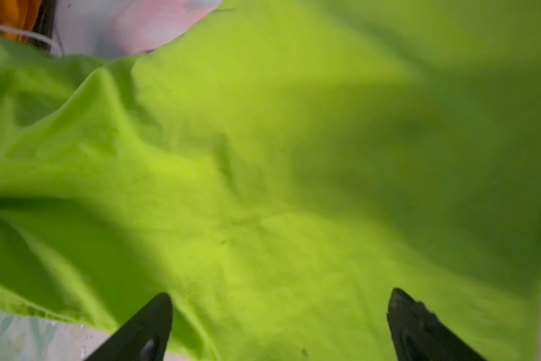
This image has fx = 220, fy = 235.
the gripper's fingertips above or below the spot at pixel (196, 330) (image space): above
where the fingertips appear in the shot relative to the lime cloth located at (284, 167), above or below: below
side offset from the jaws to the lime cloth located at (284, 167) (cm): right by 0.9
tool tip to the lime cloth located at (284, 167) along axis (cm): 8.8
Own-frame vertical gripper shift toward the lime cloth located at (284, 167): up
